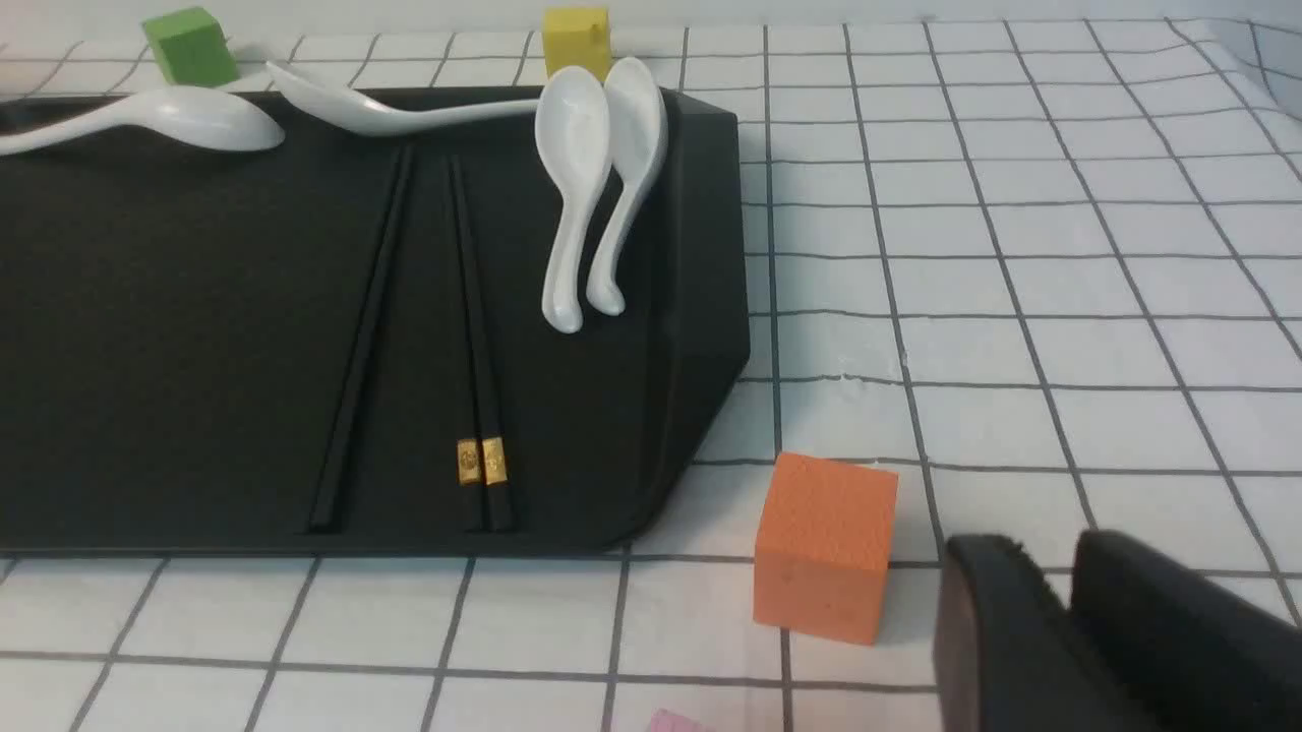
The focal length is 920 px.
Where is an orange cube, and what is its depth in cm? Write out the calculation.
Position in the image: (825, 543)
Opposite edges: (809, 633), (838, 461)
Size in the image = √((838 − 809)² + (633 − 461)²) = 174 px
Physical size ≈ 4.8 cm
Depth = focal length × physical size ÷ size in the image = 920 × 4.8 ÷ 174 = 25.4 cm
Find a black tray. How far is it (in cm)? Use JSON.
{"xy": [152, 306], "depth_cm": 38.2}
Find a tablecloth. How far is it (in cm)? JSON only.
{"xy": [1018, 253], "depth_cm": 37.5}
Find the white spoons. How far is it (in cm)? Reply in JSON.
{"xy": [576, 182], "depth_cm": 39.1}
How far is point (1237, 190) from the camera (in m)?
0.396
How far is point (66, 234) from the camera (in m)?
0.418
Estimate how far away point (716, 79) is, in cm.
51.5
